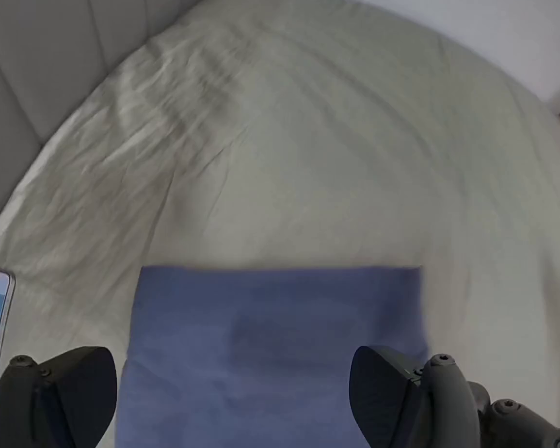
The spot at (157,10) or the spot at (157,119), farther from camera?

The spot at (157,10), it's more distant.

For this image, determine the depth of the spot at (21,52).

Roughly 169 mm.

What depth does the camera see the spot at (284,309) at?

Around 222 mm.

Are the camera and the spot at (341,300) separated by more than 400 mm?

No

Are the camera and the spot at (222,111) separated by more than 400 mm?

No

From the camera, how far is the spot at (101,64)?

Looks like 319 mm.

